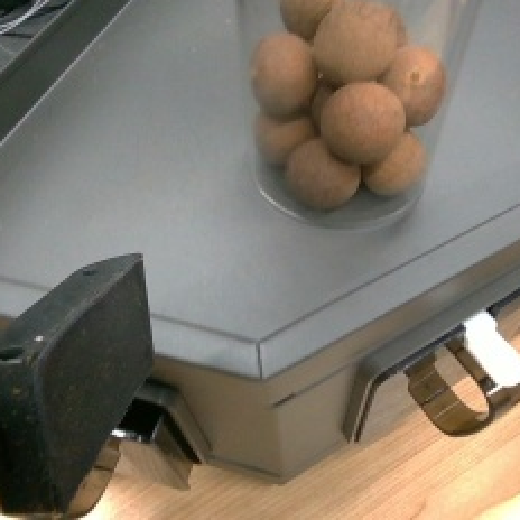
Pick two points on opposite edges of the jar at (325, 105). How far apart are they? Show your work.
Actual span ≈ 5.7 cm
Endpoints: (247, 105), (447, 105)
Span in pixels = 447 - 247 = 200 px
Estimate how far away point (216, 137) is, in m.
0.184
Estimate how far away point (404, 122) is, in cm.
13.1
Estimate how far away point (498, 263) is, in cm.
13.9
